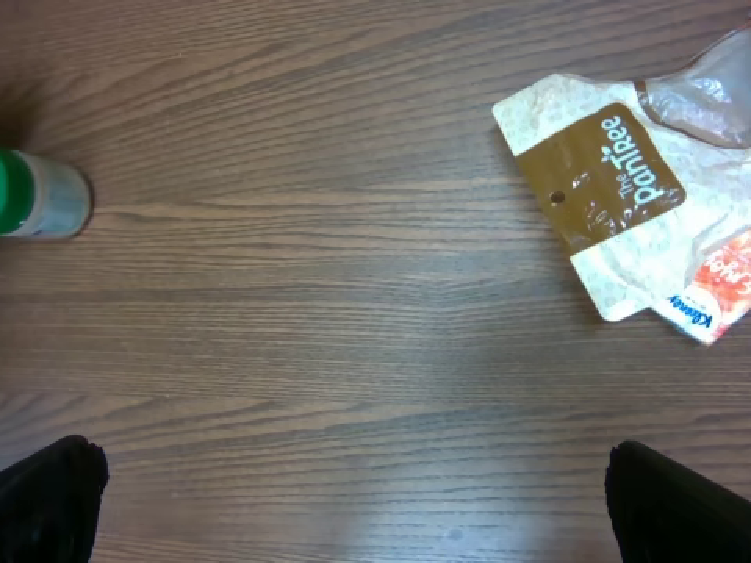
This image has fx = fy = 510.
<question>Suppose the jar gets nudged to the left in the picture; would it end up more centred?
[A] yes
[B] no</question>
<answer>[B] no</answer>
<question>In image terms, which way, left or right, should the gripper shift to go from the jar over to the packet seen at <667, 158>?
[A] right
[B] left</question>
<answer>[A] right</answer>
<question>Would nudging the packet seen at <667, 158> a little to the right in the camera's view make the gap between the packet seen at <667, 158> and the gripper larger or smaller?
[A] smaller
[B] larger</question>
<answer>[B] larger</answer>
